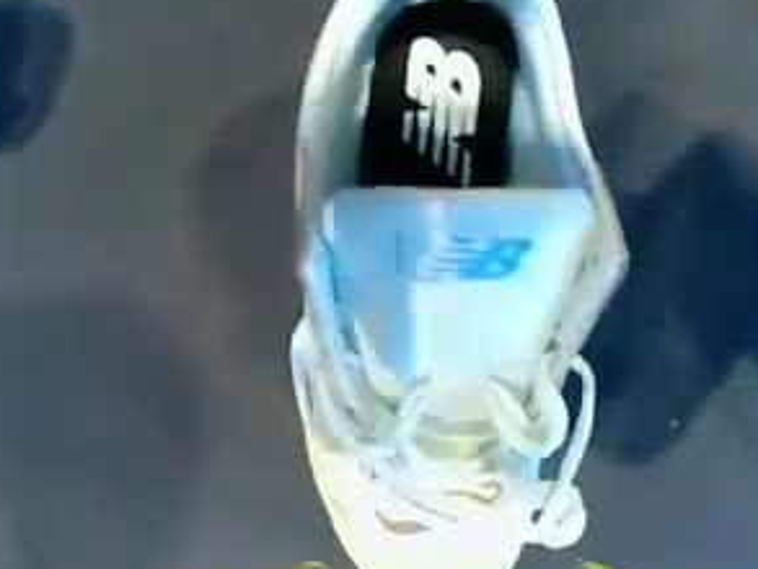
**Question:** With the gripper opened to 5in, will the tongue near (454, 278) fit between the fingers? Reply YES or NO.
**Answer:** YES

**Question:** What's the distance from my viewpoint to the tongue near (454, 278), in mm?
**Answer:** 133mm

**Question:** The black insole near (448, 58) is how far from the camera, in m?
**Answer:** 0.182m

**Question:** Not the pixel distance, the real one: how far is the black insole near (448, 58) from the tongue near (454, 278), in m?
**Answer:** 0.107m

